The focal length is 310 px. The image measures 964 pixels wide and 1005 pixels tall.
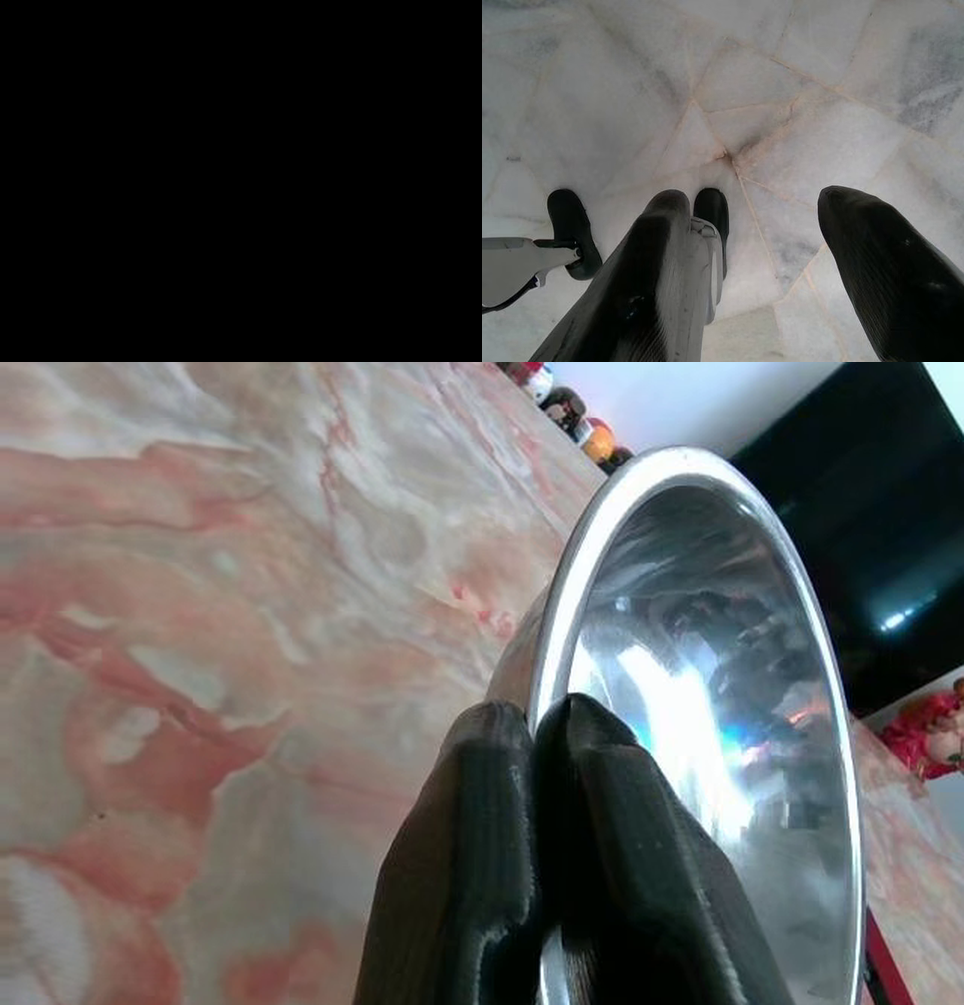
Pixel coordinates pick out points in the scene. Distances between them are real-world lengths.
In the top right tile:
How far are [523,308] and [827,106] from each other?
78.0 centimetres

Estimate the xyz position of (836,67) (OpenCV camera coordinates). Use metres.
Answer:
(0.229, -0.226, 0.613)

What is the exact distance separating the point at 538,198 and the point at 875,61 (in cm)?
76.1

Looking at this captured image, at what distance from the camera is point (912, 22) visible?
1.990 ft

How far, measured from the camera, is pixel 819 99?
616 millimetres

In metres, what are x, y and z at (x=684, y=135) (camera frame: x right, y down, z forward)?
(-0.081, -0.089, 0.632)

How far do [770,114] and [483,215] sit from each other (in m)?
0.654

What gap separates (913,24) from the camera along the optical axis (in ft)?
1.990

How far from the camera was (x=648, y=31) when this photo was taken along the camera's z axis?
62.9 centimetres

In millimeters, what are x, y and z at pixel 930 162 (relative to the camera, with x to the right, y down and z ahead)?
(420, -33, 613)

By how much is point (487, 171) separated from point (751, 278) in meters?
0.613

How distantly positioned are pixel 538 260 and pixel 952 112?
0.811 meters

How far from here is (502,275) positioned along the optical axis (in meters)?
0.417

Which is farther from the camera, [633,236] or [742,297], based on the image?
[742,297]

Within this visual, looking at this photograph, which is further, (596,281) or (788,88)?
(788,88)

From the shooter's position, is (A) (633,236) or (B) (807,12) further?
(B) (807,12)

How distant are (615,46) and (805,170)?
0.471 m

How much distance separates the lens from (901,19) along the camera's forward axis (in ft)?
1.992

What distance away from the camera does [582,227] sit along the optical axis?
62.7cm

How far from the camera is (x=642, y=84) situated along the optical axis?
2.078ft

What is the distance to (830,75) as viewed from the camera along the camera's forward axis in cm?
61.4
